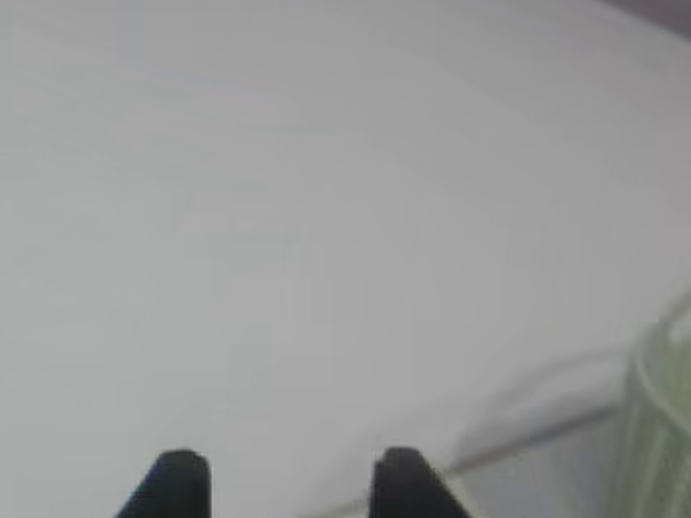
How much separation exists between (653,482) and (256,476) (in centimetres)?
13.9

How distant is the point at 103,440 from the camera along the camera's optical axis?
1.200 ft

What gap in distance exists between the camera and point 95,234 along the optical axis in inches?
18.85

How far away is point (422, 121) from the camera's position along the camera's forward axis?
616mm

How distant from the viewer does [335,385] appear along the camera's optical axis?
0.404 m

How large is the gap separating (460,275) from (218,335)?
0.408ft

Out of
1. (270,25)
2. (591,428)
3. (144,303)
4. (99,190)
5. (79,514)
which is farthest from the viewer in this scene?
(270,25)

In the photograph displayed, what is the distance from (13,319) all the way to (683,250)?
12.93 inches

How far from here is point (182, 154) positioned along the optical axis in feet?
1.825

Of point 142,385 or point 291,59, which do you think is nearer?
point 142,385

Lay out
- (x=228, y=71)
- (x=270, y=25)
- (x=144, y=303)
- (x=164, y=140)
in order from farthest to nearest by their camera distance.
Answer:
(x=270, y=25)
(x=228, y=71)
(x=164, y=140)
(x=144, y=303)

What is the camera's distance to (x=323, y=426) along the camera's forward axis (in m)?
0.384

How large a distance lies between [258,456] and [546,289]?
6.95 inches

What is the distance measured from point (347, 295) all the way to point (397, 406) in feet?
0.247

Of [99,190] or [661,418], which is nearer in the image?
[661,418]

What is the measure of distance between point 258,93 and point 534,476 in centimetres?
34.1

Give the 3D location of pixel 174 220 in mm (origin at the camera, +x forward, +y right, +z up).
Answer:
(496, -87, 19)

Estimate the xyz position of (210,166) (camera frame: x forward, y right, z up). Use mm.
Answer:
(546, -75, 52)

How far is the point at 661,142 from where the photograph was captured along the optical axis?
0.618 meters

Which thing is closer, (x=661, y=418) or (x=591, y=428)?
(x=661, y=418)

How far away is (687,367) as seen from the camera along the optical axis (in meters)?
0.332

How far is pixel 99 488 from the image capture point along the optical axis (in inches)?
13.64

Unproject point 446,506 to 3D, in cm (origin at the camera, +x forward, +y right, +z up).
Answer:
(10.2, 1.0, -2.5)
